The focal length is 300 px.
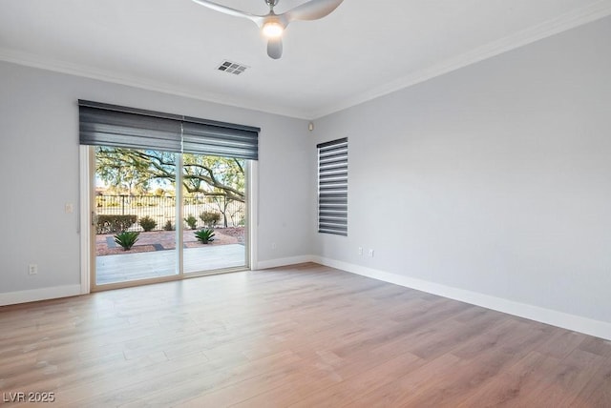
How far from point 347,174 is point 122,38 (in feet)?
11.6

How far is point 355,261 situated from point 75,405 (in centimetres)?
390

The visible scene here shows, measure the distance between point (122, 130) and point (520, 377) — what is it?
4958 millimetres

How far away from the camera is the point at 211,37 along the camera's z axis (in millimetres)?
3102

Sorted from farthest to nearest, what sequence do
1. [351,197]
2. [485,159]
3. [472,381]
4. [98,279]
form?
[351,197], [98,279], [485,159], [472,381]

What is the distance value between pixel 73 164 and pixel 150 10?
2.29 m

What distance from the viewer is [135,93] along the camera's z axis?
4.17 metres

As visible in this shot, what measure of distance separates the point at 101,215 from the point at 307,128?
3.69 m

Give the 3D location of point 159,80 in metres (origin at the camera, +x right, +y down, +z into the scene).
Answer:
(-2.04, -1.74, 4.23)

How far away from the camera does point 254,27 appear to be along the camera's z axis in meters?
2.93

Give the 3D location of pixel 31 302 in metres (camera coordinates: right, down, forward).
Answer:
(-3.21, 1.16, 3.53)

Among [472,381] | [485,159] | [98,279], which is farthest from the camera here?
[98,279]

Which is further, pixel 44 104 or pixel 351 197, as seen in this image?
pixel 351 197

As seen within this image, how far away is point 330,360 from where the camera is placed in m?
2.28

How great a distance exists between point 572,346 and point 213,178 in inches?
189

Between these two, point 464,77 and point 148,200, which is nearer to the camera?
point 464,77

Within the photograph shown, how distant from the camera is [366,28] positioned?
2934 millimetres

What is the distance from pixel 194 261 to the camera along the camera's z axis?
16.8 ft

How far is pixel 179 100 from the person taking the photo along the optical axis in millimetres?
4512

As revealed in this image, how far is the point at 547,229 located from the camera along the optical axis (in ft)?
9.69

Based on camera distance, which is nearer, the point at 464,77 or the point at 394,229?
the point at 464,77

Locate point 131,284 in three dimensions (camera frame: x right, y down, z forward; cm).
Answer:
(-243, 112, 420)

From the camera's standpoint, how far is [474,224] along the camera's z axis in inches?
137
